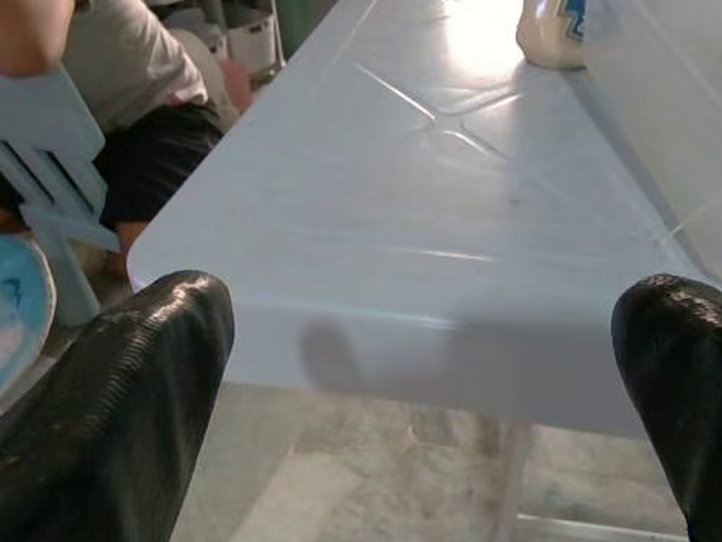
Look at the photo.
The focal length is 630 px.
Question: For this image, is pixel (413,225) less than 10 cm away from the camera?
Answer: Nope

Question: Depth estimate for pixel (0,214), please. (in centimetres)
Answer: Somewhere near 101.1 cm.

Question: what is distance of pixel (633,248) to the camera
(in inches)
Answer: Depth: 7.9 in.

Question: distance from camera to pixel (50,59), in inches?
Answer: Looks like 27.4 in.

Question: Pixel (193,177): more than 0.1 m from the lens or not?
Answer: Yep

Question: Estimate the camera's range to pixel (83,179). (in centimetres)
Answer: Pixel (83,179) sits about 89.8 cm away.

